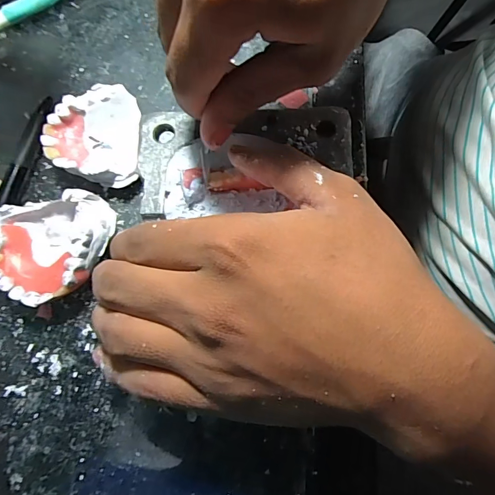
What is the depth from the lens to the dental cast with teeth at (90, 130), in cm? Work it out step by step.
Edge pixels: (103, 84), (104, 187)
True size across the view ≈ 6.4 cm
Size in pixels = sqrt((104 - 103)^2 + (187 - 84)^2) = 103 px
Focal length ≈ 400 px
Depth = focal length * true size / size in pixels = 400 * 6.4 / 103 = 24.9 cm
